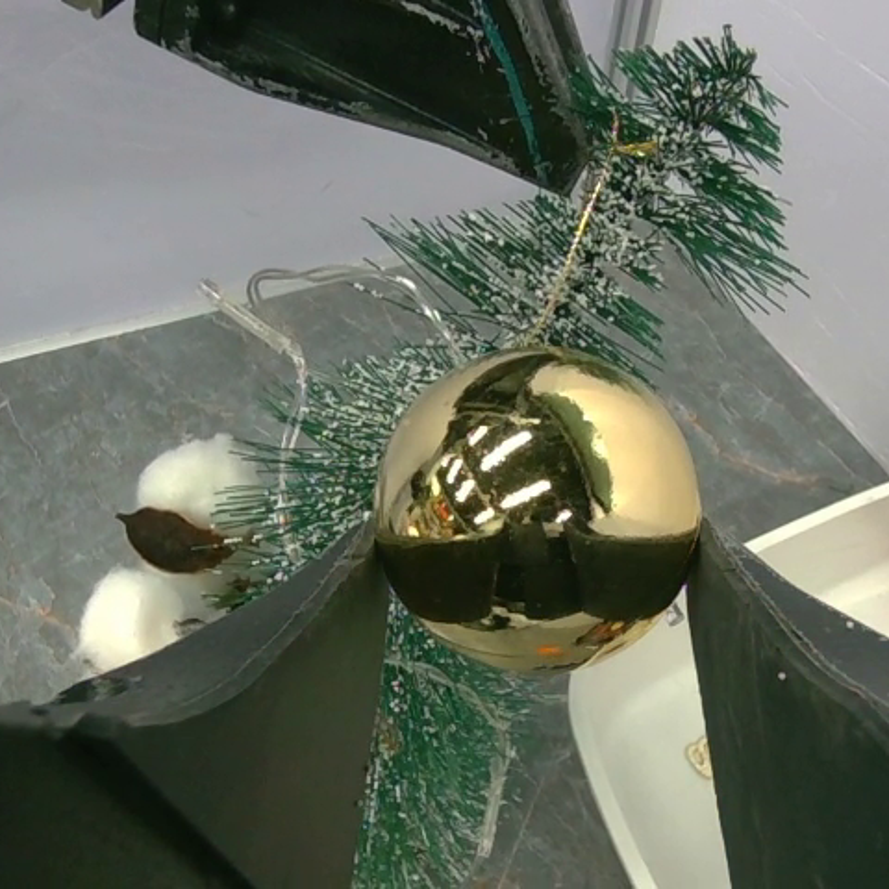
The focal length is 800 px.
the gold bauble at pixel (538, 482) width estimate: 5 centimeters
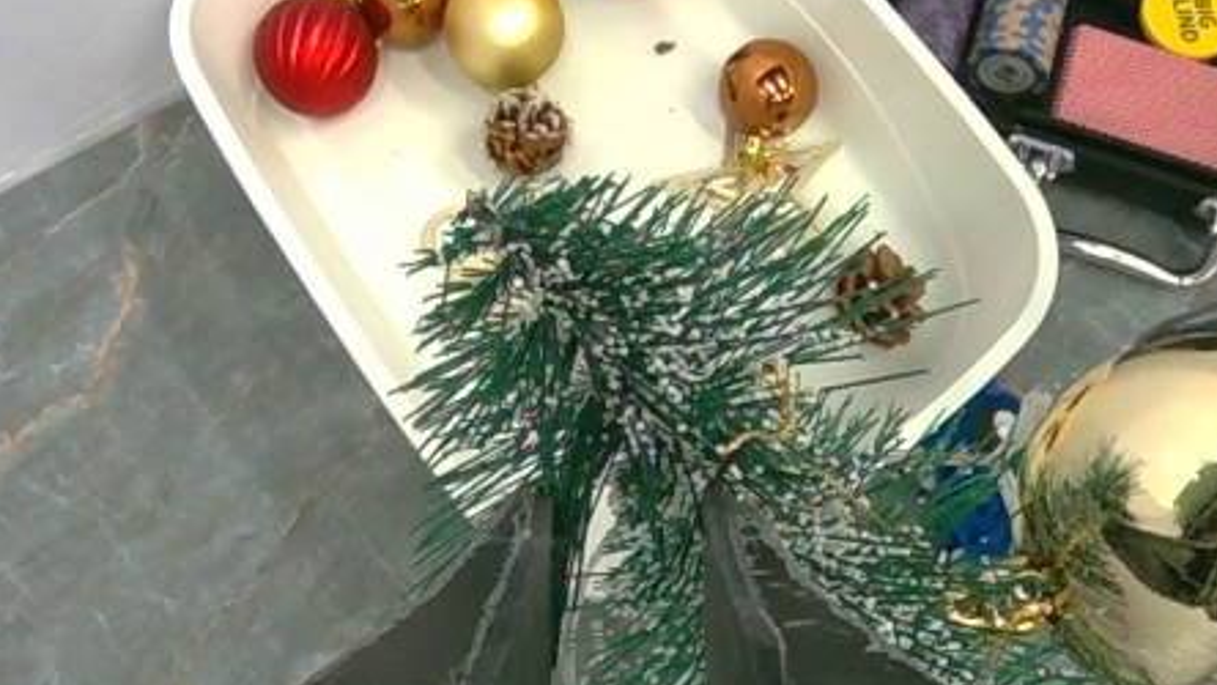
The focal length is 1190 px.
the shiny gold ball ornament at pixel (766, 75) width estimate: 5 centimeters
